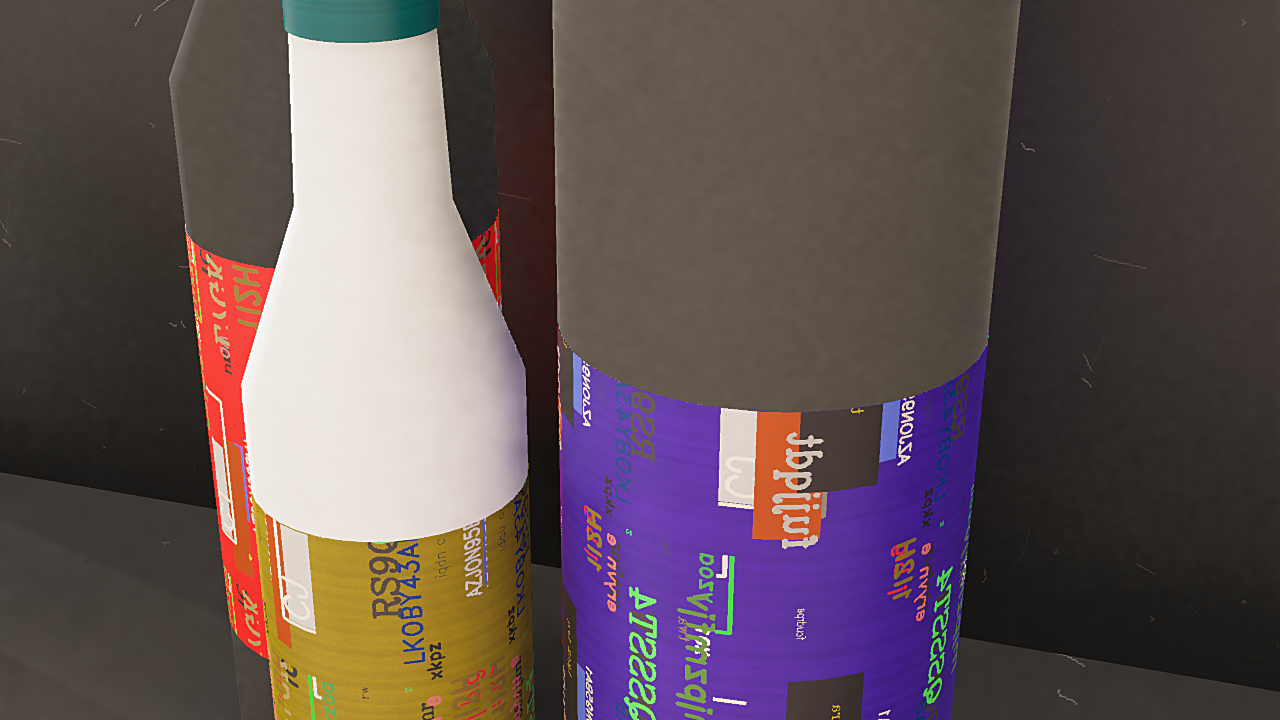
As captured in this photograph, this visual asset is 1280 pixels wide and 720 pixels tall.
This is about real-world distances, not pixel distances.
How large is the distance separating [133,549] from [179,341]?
0.231ft

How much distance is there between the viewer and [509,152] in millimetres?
503

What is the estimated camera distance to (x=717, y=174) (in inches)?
11.70

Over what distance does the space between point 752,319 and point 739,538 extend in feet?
0.149

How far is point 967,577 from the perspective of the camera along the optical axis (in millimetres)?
514

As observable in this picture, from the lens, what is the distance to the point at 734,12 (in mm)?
285

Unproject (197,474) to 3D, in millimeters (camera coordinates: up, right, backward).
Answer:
(-39, -151, -588)

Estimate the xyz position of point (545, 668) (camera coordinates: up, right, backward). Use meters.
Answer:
(-0.091, -0.028, -0.507)

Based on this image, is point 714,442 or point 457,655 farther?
point 457,655

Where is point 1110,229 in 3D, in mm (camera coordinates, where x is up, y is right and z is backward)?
(35, 125, -458)

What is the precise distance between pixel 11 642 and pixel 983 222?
0.340 metres

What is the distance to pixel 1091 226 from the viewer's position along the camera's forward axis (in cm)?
46.0

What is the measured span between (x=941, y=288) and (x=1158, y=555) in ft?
0.696

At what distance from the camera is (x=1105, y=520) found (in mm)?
493

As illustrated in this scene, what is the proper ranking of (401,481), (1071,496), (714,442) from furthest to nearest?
1. (1071,496)
2. (401,481)
3. (714,442)

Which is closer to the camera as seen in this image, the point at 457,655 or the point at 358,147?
the point at 358,147

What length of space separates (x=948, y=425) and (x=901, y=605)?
0.125ft

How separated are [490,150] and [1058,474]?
7.64 inches

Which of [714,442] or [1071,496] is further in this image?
[1071,496]

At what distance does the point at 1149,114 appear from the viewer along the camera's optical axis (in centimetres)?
44.3

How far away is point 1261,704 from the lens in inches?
19.39

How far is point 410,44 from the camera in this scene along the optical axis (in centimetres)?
32.7

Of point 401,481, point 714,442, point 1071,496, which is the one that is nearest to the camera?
point 714,442
